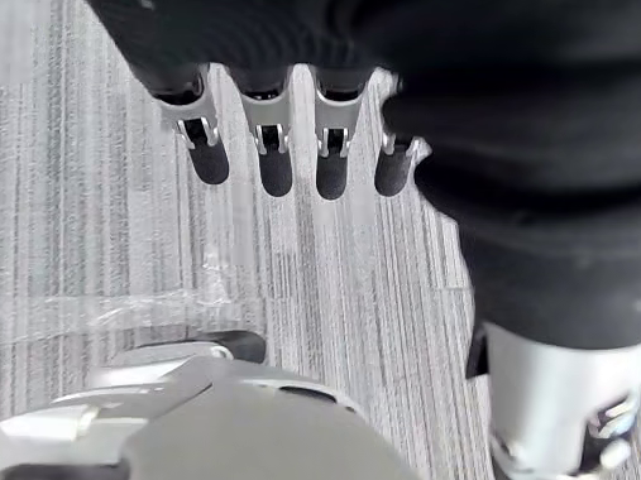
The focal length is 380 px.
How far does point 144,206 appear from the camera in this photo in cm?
54.6

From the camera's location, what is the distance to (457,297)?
76.1cm

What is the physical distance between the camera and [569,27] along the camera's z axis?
0.124 feet

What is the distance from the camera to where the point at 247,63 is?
0.076 m

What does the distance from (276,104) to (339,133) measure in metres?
0.036

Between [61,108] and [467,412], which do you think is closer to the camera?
[61,108]

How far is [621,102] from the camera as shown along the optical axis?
0.128 ft

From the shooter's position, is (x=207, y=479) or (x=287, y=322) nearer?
(x=207, y=479)

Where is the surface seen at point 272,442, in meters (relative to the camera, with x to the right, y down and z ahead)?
(-0.016, 0.069, 0.128)

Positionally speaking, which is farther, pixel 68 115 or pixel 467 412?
pixel 467 412

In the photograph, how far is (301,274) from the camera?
622 mm

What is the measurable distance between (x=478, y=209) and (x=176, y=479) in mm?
105

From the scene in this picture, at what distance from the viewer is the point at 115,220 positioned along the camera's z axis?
1.735 ft

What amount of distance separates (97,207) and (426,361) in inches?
23.35

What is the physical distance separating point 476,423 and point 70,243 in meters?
0.753

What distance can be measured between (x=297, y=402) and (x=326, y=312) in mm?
470

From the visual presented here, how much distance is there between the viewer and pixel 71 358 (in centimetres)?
48.2

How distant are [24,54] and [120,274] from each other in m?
0.319

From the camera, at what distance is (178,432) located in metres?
0.125

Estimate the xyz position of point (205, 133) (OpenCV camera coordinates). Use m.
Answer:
(-0.042, -0.039, 0.141)

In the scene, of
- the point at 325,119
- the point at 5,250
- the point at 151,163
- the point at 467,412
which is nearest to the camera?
the point at 325,119

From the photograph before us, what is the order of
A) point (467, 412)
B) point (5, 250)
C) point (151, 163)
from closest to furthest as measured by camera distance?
point (5, 250) → point (151, 163) → point (467, 412)

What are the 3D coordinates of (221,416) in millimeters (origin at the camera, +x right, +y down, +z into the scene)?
(-36, 65, 139)
